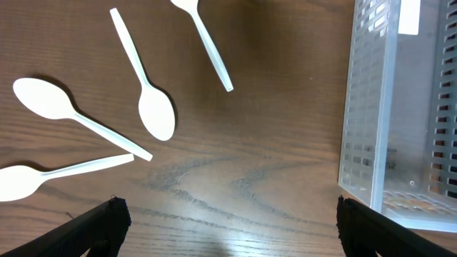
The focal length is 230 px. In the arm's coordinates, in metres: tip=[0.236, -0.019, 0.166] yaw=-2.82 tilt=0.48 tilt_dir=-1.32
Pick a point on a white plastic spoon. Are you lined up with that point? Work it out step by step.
White plastic spoon: pixel (21, 178)
Spot straight below the gripper: (225, 160)
Error right in the image ≈ -0.239 m
Error up in the image ≈ -0.022 m
Image right, in the arm's axes = (cos(yaw), sin(yaw)) = (cos(-2.82), sin(-2.82)) = (-0.949, -0.316)
Image up, in the arm's axes = (-sin(yaw), cos(yaw)) = (0.316, -0.949)
Move = error right * image right + error up * image up = -0.239 * (-0.949, -0.316) + (-0.022) * (0.316, -0.949) = (0.220, 0.096) m
New position = tip + move = (0.236, -0.019) + (0.220, 0.096) = (0.456, 0.077) m
Length of the move = sqrt(0.220^2 + 0.096^2) = 0.240 m
Lined up (within 0.02 m)? 0.240 >= 0.02, so no
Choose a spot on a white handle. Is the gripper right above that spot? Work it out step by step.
White handle: pixel (107, 133)
Spot straight below the gripper: (225, 160)
Error right in the image ≈ -0.140 m
Error up in the image ≈ 0.032 m
Image right, in the arm's axes = (cos(yaw), sin(yaw)) = (cos(-2.82), sin(-2.82)) = (-0.949, -0.316)
Image up, in the arm's axes = (-sin(yaw), cos(yaw)) = (0.316, -0.949)
Move = error right * image right + error up * image up = -0.140 * (-0.949, -0.316) + 0.032 * (0.316, -0.949) = (0.143, 0.014) m
New position = tip + move = (0.236, -0.019) + (0.143, 0.014) = (0.379, -0.005) m
Length of the move = sqrt(0.143^2 + 0.014^2) = 0.144 m
Lined up (within 0.02 m)? 0.144 >= 0.02, so no
